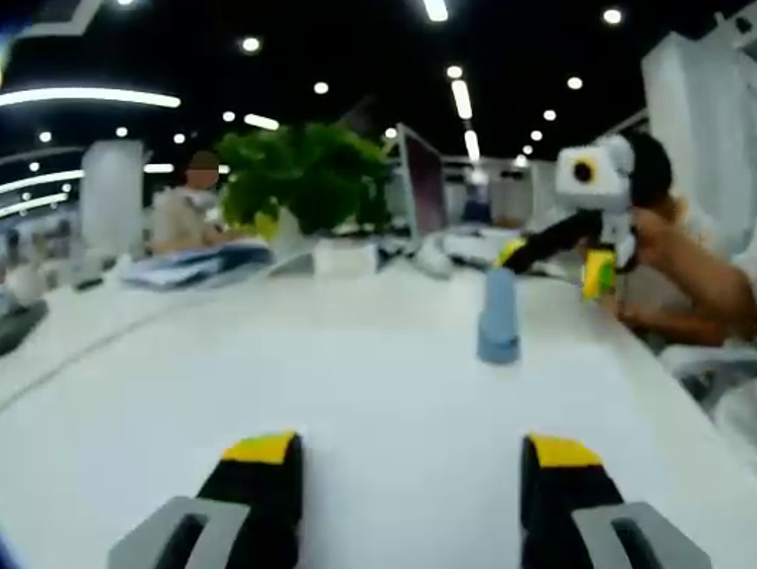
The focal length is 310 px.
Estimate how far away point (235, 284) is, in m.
0.40
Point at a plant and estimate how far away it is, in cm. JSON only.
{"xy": [315, 170], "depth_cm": 41.0}
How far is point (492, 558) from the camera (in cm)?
6.9
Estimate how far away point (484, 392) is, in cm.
16.6
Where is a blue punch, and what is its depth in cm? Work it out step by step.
Location: (498, 326)
Edge pixels: (481, 316), (517, 316)
Apparent span = 517 - 481 = 36 px
Physical span: about 2.3 cm
Depth = focal length * physical span / apparent span = 310 * 2.3 / 36 = 19.8 cm
